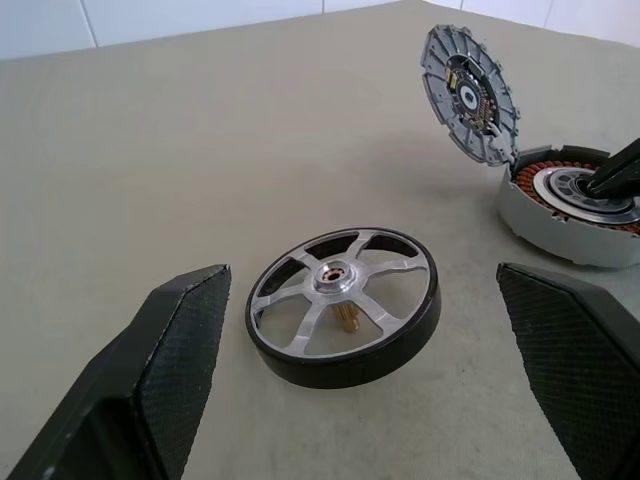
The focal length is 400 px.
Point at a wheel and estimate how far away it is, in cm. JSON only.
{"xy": [336, 275], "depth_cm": 16.9}
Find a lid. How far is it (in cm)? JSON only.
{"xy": [467, 90], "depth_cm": 23.5}
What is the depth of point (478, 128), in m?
0.236
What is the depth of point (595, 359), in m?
0.066
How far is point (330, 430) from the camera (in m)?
0.145
